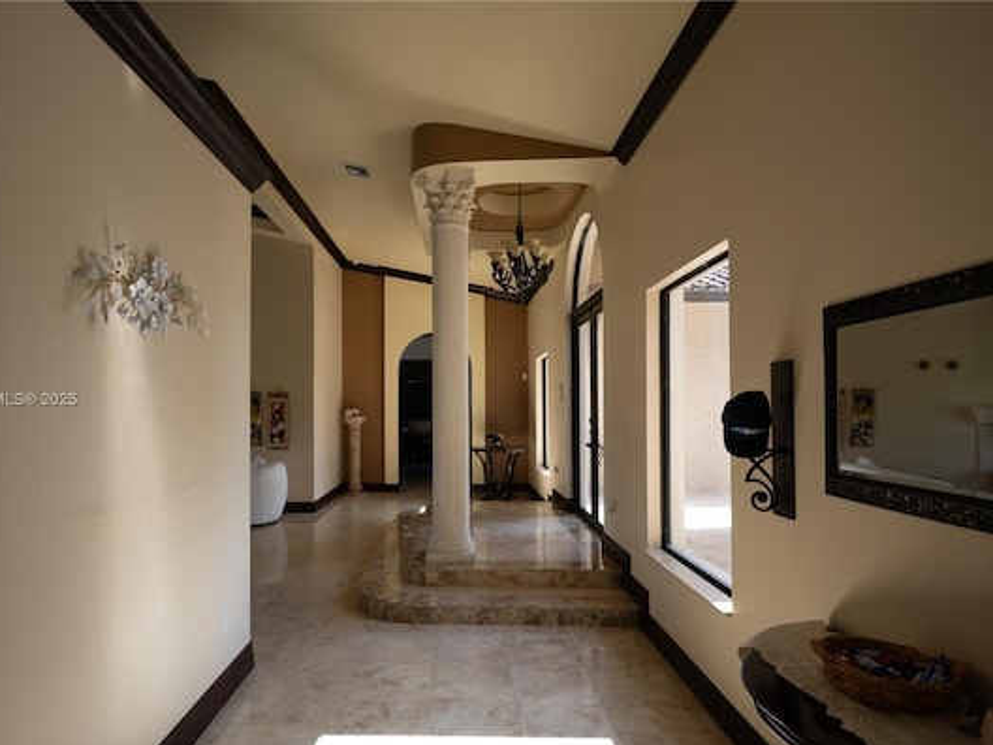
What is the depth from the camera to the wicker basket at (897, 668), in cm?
138.4
